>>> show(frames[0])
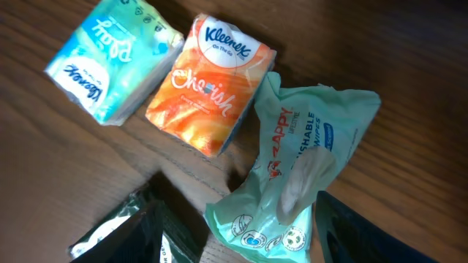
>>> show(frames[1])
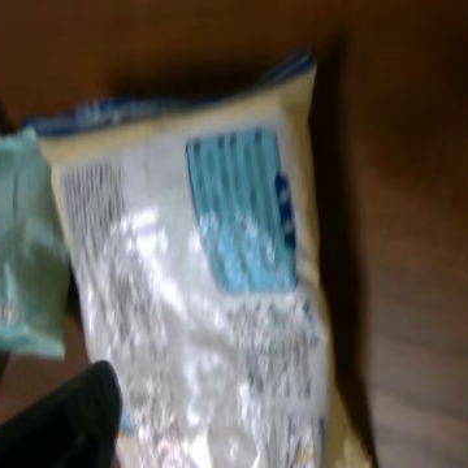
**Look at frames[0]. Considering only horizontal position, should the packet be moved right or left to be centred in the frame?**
right

